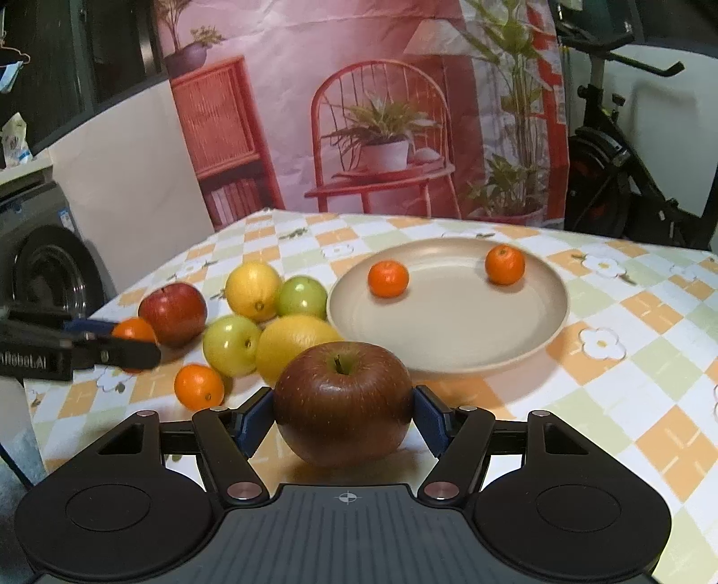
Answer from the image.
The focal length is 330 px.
Need depth of the spot at pixel (581, 345) from the camera. [inches] No need to be exact.
around 8 inches
What's the camera's distance to the spot at pixel (430, 50) in inches? No need to be exact.
around 28 inches
The spot at pixel (254, 234) is how far from the spot at pixel (461, 466) in inches? No need to be exact.
around 22 inches
